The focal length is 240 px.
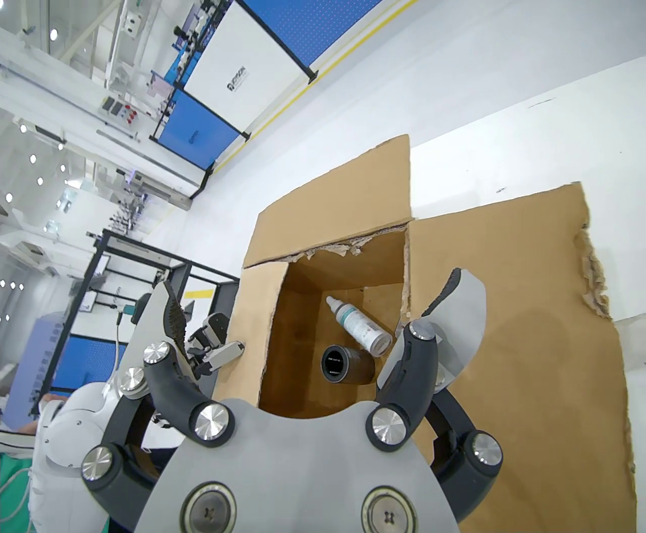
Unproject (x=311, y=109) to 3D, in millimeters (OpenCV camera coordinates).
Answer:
(-46, -1582, 2482)

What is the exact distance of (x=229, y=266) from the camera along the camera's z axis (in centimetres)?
252.0

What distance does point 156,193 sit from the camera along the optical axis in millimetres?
4355

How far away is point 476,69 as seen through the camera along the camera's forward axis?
49.27 inches

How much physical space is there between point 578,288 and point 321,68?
3422 millimetres

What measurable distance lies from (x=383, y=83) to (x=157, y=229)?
450.2 centimetres

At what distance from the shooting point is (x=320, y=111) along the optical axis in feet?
7.637

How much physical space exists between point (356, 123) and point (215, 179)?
118.07 inches

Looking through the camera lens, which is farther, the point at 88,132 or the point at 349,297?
the point at 88,132

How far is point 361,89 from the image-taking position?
197.7 centimetres

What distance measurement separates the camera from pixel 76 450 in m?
0.273

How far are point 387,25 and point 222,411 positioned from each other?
10.017ft

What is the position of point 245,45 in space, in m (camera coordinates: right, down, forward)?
(-0.771, -2.378, 2.533)

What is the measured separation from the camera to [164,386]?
67 mm

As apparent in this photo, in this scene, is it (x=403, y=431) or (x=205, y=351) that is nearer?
(x=403, y=431)

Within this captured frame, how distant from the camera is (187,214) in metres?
4.579

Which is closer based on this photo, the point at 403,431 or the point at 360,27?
the point at 403,431

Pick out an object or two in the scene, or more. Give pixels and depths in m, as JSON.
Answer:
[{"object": "white bottle", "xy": [358, 323], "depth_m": 0.379}, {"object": "dark jar", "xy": [347, 363], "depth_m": 0.343}]
